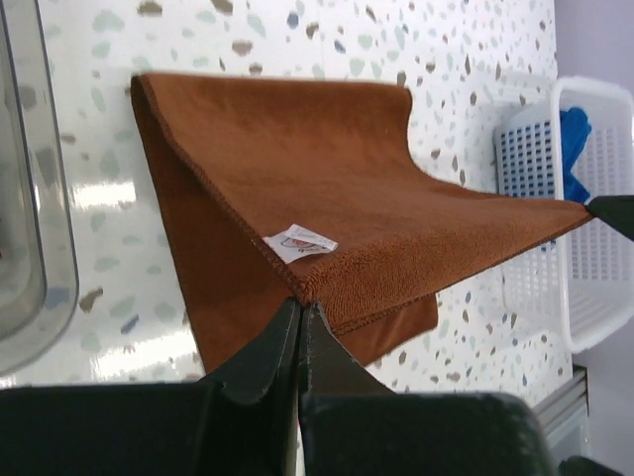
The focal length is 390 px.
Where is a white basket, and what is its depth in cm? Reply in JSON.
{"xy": [580, 299], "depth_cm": 63.0}
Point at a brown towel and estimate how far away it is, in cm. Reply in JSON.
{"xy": [252, 158], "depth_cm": 33.1}
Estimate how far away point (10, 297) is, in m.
0.252
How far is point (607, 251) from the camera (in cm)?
63.4
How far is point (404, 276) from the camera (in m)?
0.176
